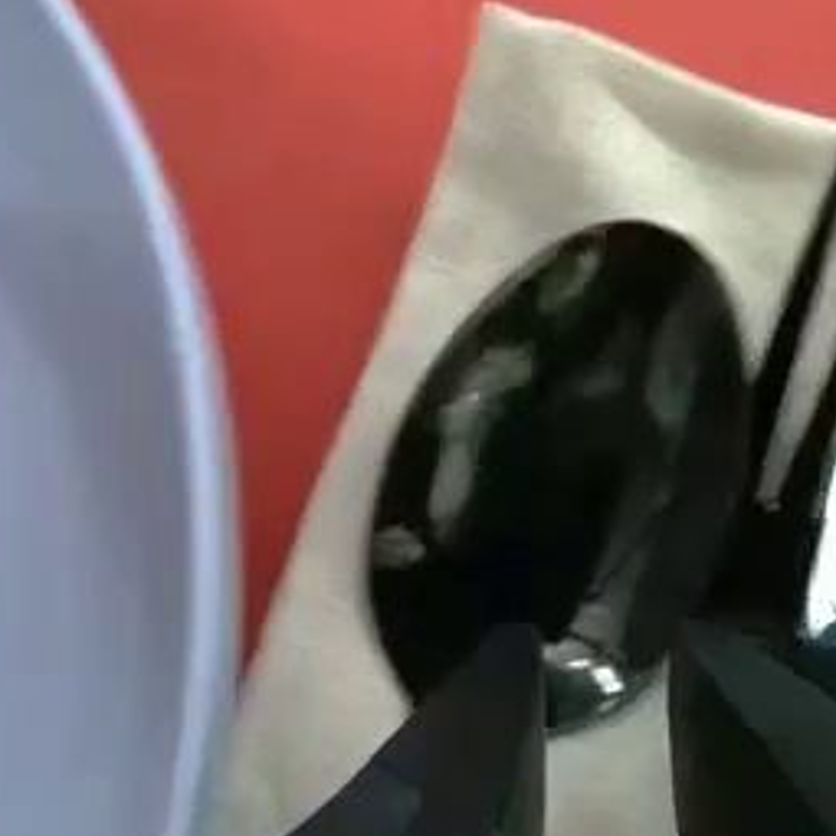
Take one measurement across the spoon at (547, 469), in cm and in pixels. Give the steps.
Real size ≈ 3.9 cm
Opposite edges: (415, 400), (711, 555)
Size in pixels = sqrt((711 - 415)^2 + (555 - 400)^2) = 334 px
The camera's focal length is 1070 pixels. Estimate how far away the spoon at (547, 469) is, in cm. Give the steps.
Distance from the camera = focal length * real size / size in pixels = 1070 * 3.9 / 334 = 12.5 cm
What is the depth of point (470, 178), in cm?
13.9
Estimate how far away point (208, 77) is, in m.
0.168
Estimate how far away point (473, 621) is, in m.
0.123
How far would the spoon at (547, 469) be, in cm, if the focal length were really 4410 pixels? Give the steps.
Distance from the camera = focal length * real size / size in pixels = 4410 * 3.9 / 334 = 51.5 cm
